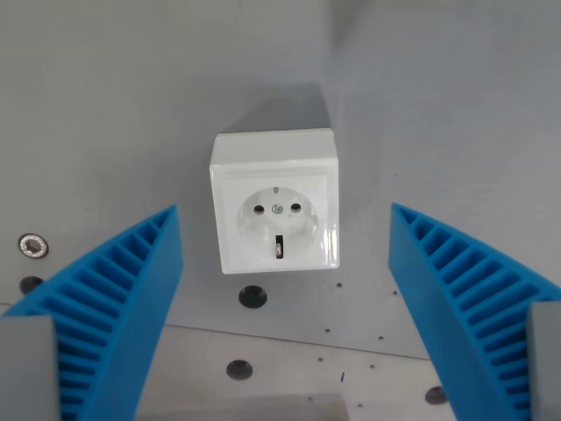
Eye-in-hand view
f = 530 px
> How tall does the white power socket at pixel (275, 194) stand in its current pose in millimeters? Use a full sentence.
In this pose, the height of the white power socket at pixel (275, 194) is 47 mm.
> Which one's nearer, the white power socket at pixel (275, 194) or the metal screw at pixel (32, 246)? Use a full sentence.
Of the white power socket at pixel (275, 194) and the metal screw at pixel (32, 246), nearest the camera position is the white power socket.
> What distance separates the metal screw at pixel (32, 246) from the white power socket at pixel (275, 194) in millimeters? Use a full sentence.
The real-world distance between the metal screw at pixel (32, 246) and the white power socket at pixel (275, 194) is approximately 157 mm.
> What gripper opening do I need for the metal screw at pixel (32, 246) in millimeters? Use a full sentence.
For the metal screw at pixel (32, 246), the width is 16 mm.
